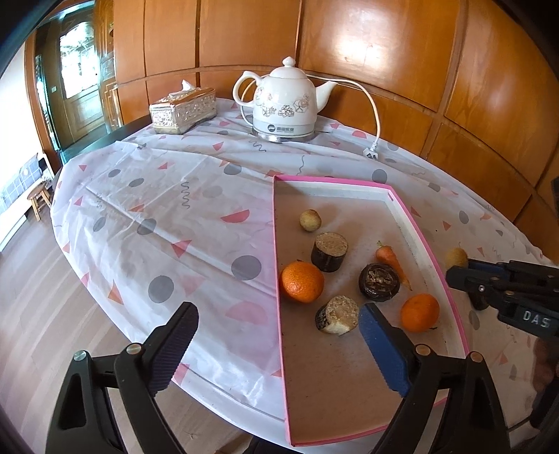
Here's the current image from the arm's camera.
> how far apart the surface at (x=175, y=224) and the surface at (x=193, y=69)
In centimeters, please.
69.2
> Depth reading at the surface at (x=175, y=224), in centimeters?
25.4
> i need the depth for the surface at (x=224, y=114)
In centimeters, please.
55.3
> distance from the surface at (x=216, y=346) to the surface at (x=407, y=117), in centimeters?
59.0
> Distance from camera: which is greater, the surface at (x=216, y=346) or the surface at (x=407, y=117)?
surface at (x=407, y=117)
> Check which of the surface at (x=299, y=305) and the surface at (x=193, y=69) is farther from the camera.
surface at (x=193, y=69)
